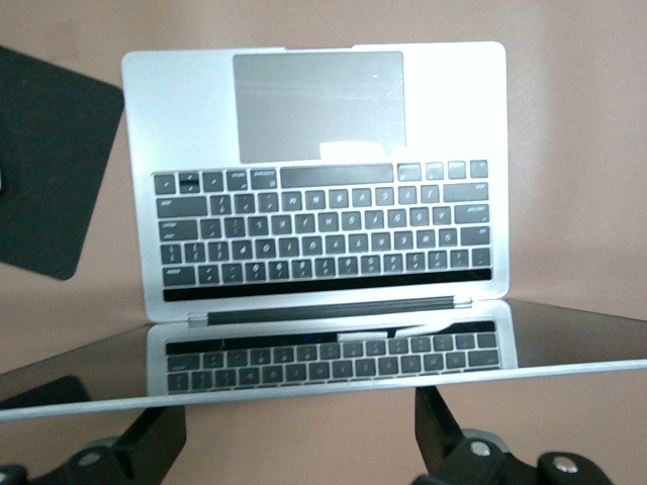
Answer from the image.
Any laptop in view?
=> yes
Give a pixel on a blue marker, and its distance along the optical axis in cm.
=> blue marker not visible
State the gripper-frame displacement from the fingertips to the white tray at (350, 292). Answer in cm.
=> not visible
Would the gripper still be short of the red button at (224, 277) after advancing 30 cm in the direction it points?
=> no red button visible
